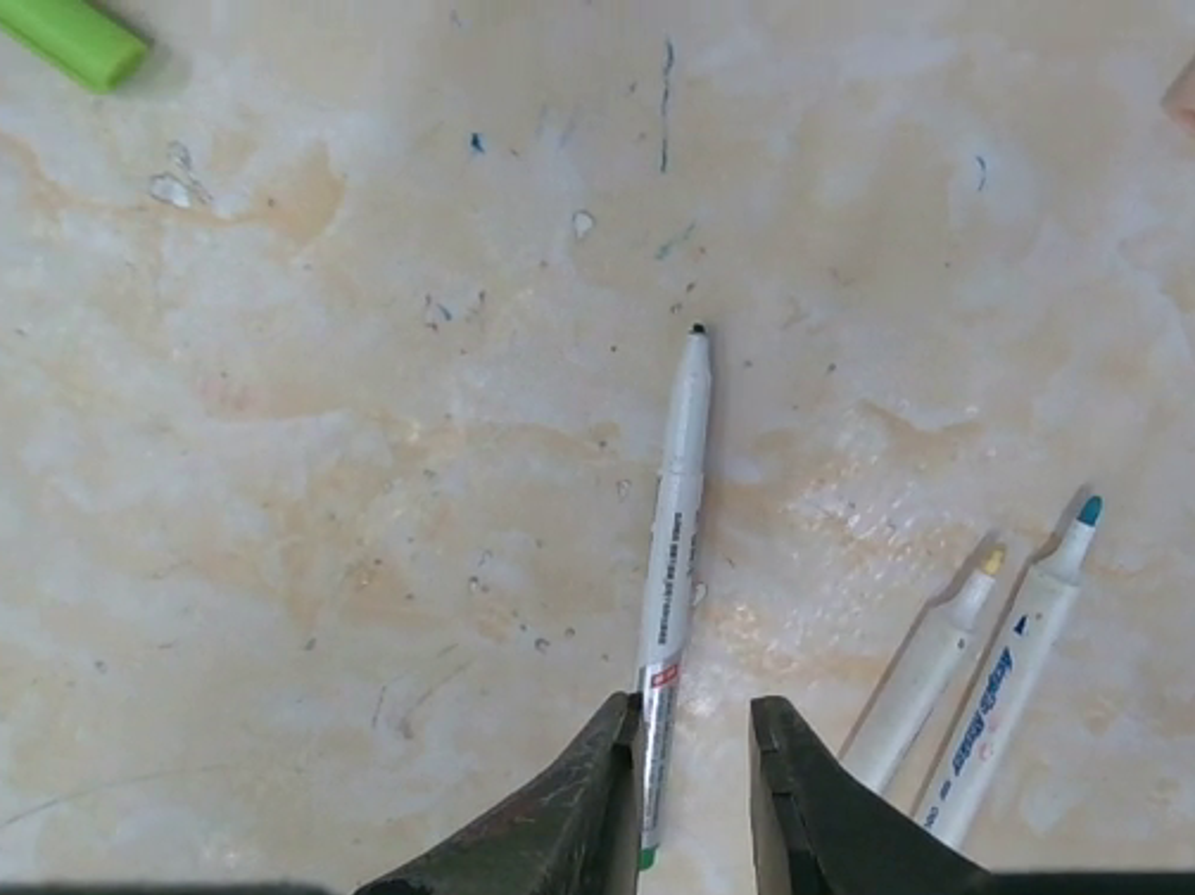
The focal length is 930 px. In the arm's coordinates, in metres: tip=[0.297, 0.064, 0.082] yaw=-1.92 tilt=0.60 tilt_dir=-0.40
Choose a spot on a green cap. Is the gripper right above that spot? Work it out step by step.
Green cap: at (84, 41)
Spot straight below the gripper: (694, 584)
Offset right in the picture ≈ -0.114 m
Offset up in the picture ≈ 0.108 m
Picture right, in the arm's axes = (cos(yaw), sin(yaw)) = (cos(-1.92), sin(-1.92)) = (-0.342, -0.940)
Picture up, in the arm's axes = (-sin(yaw), cos(yaw)) = (0.940, -0.342)
Move = offset right * picture right + offset up * picture up = -0.114 * (-0.342, -0.940) + 0.108 * (0.940, -0.342) = (0.141, 0.070) m
Goal = tip + move = (0.297, 0.064) + (0.141, 0.070) = (0.438, 0.134) m
Length of the move = sqrt(0.141^2 + 0.070^2) = 0.157 m
Lined up (within 0.02 m)? 0.157 >= 0.02, so no
